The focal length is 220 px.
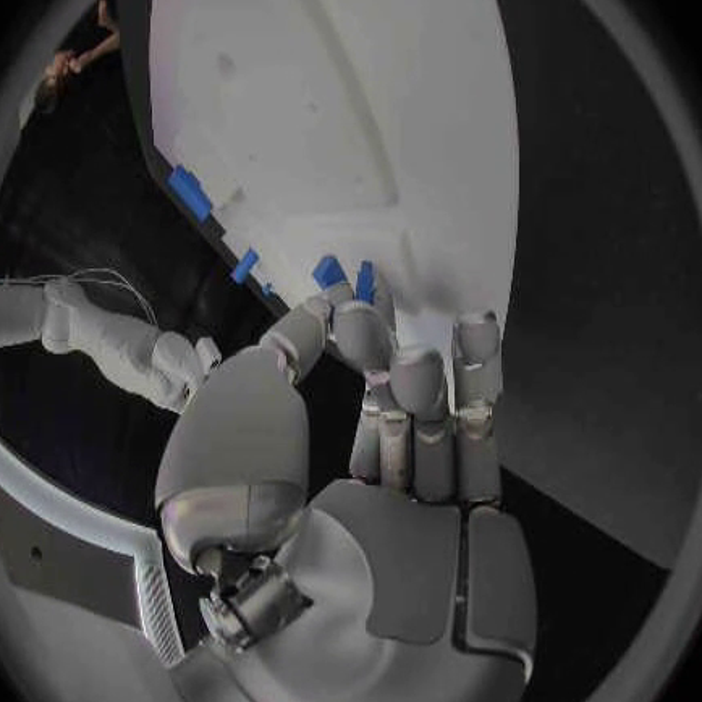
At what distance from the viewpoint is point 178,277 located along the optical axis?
2.070 ft

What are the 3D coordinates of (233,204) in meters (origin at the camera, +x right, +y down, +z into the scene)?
(-0.128, -0.130, 0.204)

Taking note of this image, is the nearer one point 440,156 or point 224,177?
point 440,156

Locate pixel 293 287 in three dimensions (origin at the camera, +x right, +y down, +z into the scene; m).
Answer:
(-0.075, -0.067, 0.279)

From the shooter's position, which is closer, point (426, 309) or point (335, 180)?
point (335, 180)

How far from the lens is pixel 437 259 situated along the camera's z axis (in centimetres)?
10.3

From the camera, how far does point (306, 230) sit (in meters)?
0.154

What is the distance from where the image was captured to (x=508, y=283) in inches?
3.33

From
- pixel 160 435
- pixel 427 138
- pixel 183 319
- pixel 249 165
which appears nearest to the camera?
pixel 427 138

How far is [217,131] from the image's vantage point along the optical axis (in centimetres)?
10.7

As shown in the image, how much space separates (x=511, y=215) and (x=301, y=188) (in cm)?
10.5

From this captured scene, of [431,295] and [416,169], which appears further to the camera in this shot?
[431,295]

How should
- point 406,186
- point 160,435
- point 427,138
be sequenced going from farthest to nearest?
point 160,435 > point 406,186 > point 427,138

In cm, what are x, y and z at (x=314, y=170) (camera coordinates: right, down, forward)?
(-1.7, -7.2, 9.6)

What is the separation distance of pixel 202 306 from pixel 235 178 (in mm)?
774

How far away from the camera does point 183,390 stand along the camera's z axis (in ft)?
1.183

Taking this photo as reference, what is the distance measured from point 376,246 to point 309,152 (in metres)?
0.053

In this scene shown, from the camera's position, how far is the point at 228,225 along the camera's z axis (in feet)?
0.862

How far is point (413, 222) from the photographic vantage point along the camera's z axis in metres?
0.095

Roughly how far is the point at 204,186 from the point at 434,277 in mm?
236

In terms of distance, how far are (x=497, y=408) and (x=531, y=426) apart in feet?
0.124

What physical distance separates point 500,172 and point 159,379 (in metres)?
0.484

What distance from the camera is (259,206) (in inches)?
6.58
